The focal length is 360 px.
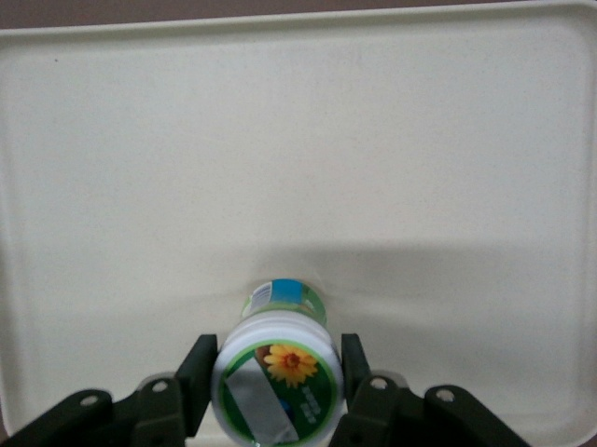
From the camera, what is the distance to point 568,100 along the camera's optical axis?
21.2 cm

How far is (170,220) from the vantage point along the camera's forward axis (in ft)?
0.74

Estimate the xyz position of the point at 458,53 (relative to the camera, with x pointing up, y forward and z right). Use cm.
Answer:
(10.1, 21.0, 9.2)

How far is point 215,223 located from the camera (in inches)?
8.84

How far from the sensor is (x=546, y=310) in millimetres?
227

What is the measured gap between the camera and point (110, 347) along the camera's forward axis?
0.23 meters

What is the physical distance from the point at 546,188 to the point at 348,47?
0.15 meters

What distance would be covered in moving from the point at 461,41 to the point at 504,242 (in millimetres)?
124

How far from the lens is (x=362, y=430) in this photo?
79 millimetres

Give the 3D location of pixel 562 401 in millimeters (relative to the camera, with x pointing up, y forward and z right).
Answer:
(-117, 233, 169)

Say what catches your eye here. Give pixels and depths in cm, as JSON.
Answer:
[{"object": "green gum", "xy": [278, 383], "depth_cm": 13.9}, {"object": "cream-beige tray", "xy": [372, 139], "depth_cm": 21.7}]

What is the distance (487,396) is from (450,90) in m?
0.20

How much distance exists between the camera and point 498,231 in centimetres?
22.2

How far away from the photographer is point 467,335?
23.0 centimetres

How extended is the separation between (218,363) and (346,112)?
0.510 feet
